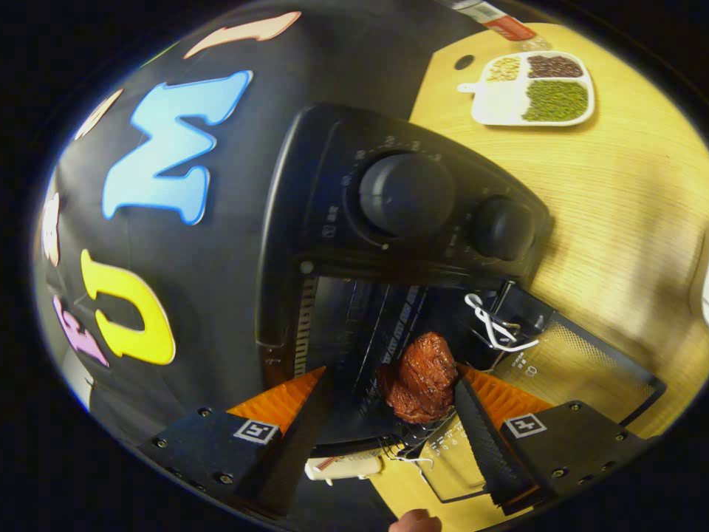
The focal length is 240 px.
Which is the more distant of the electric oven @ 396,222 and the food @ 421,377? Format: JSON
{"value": "food"}
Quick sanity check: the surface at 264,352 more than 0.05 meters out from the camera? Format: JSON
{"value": true}
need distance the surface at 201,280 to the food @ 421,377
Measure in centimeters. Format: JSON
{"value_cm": 43.1}
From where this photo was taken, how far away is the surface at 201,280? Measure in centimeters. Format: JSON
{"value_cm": 38.8}
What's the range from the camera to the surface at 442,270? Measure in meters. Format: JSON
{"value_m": 0.110}
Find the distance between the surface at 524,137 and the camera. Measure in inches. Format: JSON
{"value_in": 5.9}
